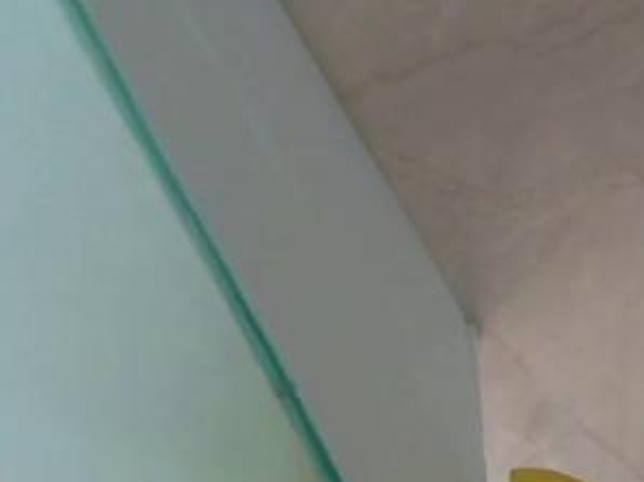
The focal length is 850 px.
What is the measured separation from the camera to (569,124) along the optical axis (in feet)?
0.606

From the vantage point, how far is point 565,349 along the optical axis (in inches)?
7.59

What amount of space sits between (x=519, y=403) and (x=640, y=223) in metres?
0.050

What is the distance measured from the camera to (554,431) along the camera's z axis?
0.196 metres

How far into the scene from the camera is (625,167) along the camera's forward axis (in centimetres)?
18.4

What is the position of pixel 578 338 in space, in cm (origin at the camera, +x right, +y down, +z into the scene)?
(5.9, 2.3, 19.2)

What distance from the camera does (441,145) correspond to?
0.191 m

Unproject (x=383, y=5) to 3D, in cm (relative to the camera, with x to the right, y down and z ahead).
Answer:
(1.4, -5.3, 18.8)

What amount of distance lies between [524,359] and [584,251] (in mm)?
29

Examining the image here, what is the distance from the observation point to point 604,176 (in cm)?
18.5

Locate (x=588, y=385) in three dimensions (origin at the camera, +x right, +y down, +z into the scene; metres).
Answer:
(0.062, 0.034, 0.193)

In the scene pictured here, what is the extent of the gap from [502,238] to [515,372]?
0.032 m

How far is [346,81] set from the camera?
0.192m

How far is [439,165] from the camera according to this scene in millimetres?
191

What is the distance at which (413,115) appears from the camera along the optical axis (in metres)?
0.191
